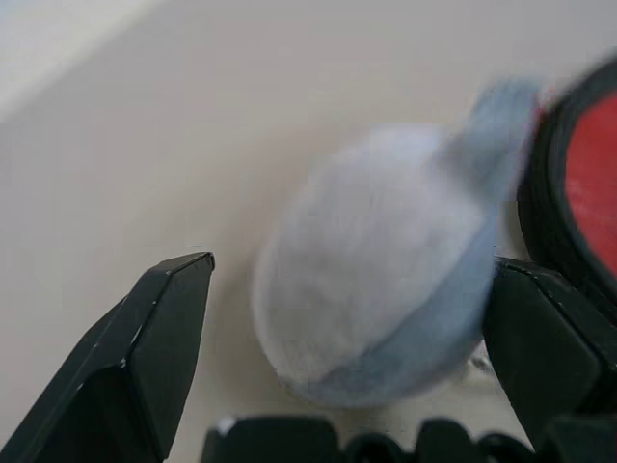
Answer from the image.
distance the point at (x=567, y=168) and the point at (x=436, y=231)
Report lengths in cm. around 8.3 cm
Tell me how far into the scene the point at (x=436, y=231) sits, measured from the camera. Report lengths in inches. around 3.0 in
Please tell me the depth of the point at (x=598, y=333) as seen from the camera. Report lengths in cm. around 6.4 cm
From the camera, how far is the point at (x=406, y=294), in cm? around 7.5 cm
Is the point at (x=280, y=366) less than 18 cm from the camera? yes
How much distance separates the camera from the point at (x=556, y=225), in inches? around 4.8 in
